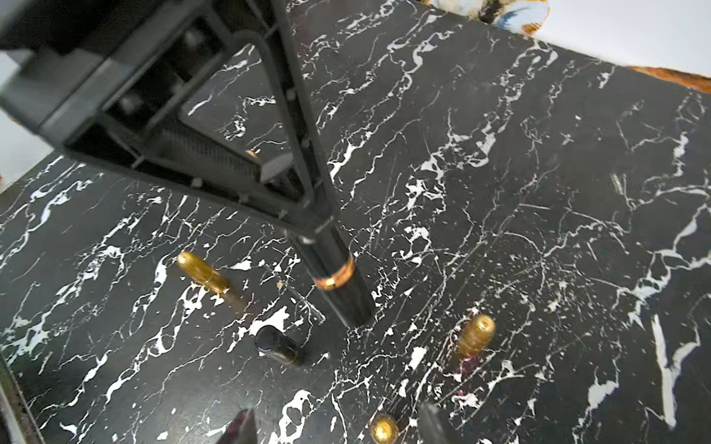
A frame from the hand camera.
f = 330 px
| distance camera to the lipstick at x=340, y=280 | 14 cm. |
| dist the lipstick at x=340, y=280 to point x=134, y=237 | 38 cm. |
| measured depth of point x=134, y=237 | 40 cm. |
